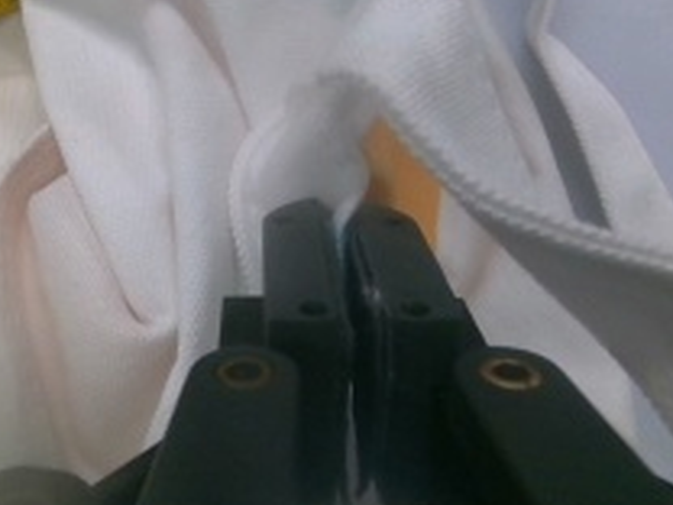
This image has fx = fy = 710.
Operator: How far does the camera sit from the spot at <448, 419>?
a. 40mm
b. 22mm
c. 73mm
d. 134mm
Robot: c
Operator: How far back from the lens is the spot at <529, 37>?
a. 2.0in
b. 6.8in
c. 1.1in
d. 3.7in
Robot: b
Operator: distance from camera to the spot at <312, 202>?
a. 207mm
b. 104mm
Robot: b
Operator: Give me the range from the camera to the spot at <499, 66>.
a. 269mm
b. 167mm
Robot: b
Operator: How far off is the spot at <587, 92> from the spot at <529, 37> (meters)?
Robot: 0.022m
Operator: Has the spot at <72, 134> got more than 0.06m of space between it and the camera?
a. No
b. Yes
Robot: b
